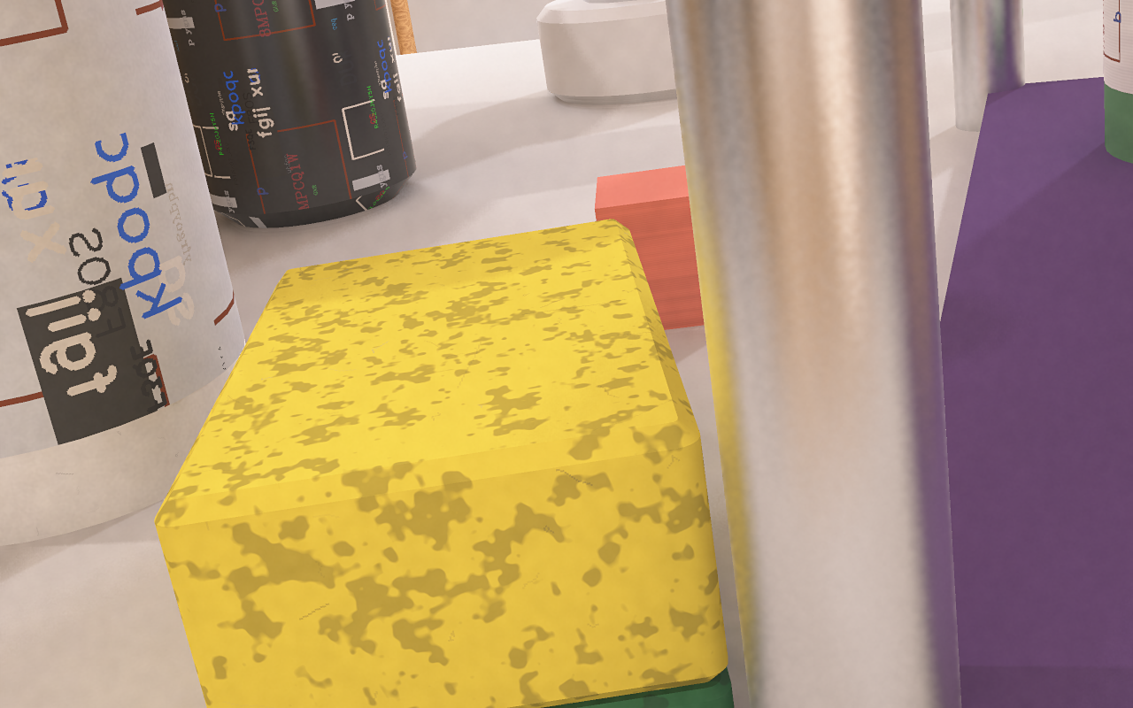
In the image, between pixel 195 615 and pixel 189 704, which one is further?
pixel 189 704

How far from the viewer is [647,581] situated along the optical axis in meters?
0.14

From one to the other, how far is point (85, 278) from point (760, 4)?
0.15 meters

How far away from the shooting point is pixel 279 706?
143 mm

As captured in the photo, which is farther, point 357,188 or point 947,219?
point 357,188

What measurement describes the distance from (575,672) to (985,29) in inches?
11.20

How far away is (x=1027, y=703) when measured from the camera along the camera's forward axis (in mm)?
128

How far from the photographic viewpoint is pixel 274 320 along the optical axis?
18.8 cm

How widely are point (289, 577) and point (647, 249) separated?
14.0 centimetres

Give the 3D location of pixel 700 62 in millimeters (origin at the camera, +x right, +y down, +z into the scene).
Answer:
(10, -22, 102)

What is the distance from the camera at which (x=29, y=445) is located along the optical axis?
21.5cm

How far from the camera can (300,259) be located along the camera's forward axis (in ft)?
1.19

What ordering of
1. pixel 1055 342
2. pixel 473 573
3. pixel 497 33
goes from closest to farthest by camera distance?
pixel 473 573
pixel 1055 342
pixel 497 33

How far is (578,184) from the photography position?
0.40 metres

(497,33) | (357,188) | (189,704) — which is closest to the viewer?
(189,704)

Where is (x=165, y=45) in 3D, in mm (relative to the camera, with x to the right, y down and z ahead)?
(-67, -52, 229)

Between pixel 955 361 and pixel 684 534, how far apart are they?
8.4 centimetres

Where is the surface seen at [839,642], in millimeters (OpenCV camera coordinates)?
(23, 24, 115)

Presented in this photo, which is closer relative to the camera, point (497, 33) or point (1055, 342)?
point (1055, 342)

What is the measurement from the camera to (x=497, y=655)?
0.465ft

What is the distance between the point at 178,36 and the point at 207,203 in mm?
167

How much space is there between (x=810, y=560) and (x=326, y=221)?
306 millimetres

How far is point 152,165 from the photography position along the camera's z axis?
221mm
